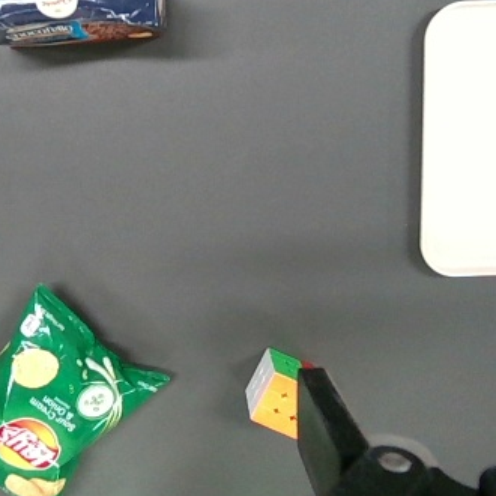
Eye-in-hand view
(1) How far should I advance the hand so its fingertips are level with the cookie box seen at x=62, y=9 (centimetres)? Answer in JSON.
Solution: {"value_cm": 29.7}
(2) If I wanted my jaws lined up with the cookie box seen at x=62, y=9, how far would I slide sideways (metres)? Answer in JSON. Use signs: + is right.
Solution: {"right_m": -0.063}
